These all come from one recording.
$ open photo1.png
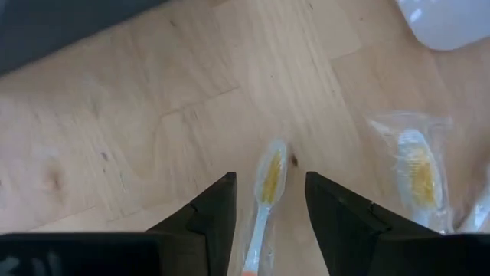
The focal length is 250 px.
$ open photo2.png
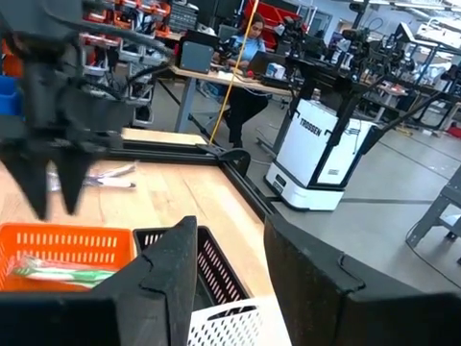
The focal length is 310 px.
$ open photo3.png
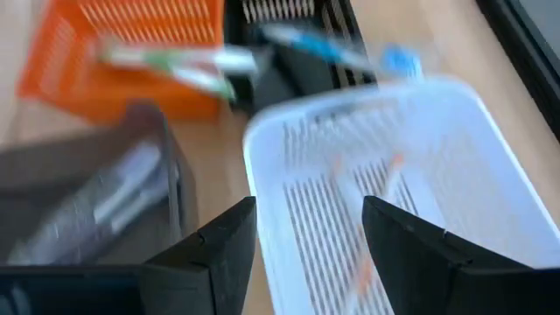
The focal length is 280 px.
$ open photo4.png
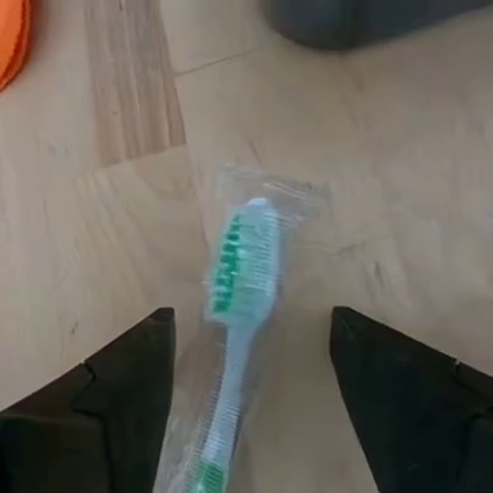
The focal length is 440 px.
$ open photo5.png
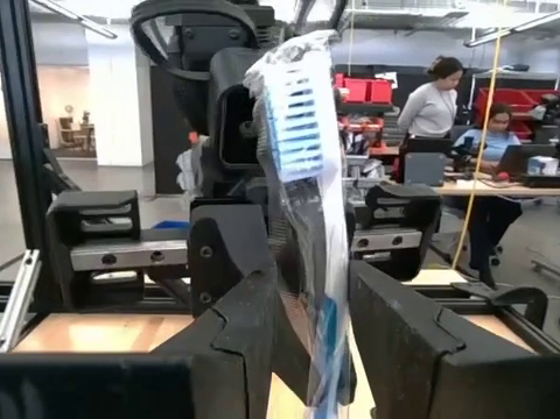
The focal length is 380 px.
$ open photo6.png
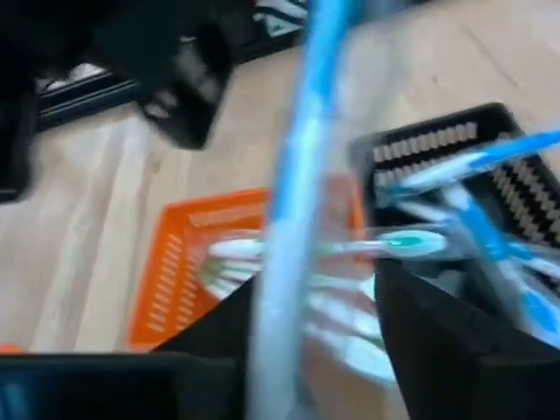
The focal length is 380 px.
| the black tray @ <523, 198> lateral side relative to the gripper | right |
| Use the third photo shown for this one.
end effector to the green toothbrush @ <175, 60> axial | 13.7 cm |
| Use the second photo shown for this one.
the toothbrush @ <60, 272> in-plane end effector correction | left 16.6 cm, down 16.7 cm |
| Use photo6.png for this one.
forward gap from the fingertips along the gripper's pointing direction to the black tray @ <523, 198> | 13.6 cm |
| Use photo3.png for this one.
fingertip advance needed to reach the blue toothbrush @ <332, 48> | 14.4 cm |
